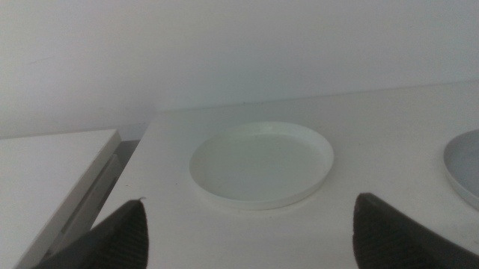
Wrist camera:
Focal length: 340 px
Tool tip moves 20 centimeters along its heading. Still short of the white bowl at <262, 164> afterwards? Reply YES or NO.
YES
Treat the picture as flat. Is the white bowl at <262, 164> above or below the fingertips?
Above
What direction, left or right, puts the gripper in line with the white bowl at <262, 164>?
Right
